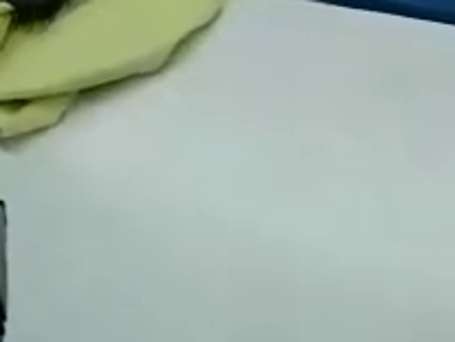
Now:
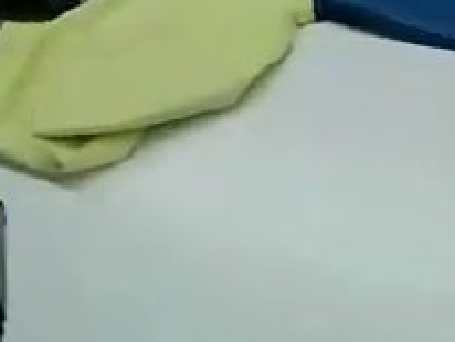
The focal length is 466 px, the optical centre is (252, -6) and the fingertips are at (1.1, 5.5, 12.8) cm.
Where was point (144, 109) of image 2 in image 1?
[76, 73]
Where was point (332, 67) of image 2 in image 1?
[259, 31]
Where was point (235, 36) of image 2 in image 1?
[169, 3]
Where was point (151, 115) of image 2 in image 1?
[82, 79]
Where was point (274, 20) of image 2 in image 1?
out of view
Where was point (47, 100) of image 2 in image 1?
out of view
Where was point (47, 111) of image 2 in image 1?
out of view
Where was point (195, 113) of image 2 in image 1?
[124, 76]
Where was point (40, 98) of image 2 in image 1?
out of view
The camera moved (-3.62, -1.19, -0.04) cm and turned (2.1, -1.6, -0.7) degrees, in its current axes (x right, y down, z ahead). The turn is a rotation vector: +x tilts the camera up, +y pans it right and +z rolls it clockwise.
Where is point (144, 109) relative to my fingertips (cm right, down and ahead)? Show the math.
Match in image 1: (76, 73)
Lens distortion: too large to triangulate
Estimated depth ≈ 27.7 cm
Right of the camera ≈ -6.7 cm
Down from the camera ≈ 7.1 cm
Offset = (right, down, depth) − fingertips = (-6.7, 7.1, 27.7) − (1.1, 5.5, 12.8) = (-7.8, 1.6, 14.9) cm
Between the fingers? no
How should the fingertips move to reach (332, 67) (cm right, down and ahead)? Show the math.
Match in image 1: (259, 31)
Lens distortion: small
With the camera's turn undone = (259, 31) rotated by (-2.1, 1.6, 0.7) degrees = (272, 48)
Disparity in x = 272 − 332 = -60 px
Pixels from centre = 272 − 252 = 20 px
Depth = (focal length × move right − pixels from centre × move ahead) / disparity = (466 × (-3.62) − 20 × (-0.04)) / (-60) = (-1686.92 − (-0.8)) / (-60) = -1686.12 / (-60) = 28.1 cm
Right of the camera = (x − centre x) × depth / focal length = (332 − 252) × 28.1 / 466 = 4.8 cm
Down from the camera = (y − centre y) × depth / focal length = (67 − (-6)) × 28.1 / 466 = 4.4 cm
Offset = (right, down, depth) − fingertips = (4.8, 4.4, 28.1) − (1.1, 5.5, 12.8) = (3.7, -1.1, 15.3) cm
Between the fingers? no
